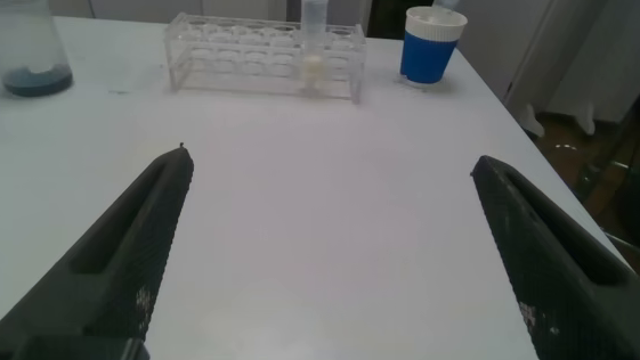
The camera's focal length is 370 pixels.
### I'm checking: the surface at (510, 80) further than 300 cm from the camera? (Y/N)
N

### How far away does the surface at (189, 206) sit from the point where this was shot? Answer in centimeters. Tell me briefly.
Along the camera's viewing axis, the surface at (189, 206) is 31.0 cm out.

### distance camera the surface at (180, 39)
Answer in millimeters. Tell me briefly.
In camera coordinates, the surface at (180, 39) has a depth of 431 mm.

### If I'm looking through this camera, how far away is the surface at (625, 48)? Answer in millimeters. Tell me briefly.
Looking through the camera, the surface at (625, 48) is about 1683 mm away.

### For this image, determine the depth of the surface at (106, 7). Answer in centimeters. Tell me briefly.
Seen from the camera, the surface at (106, 7) lies at a depth of 127.8 cm.

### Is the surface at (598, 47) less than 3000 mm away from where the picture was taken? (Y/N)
Y

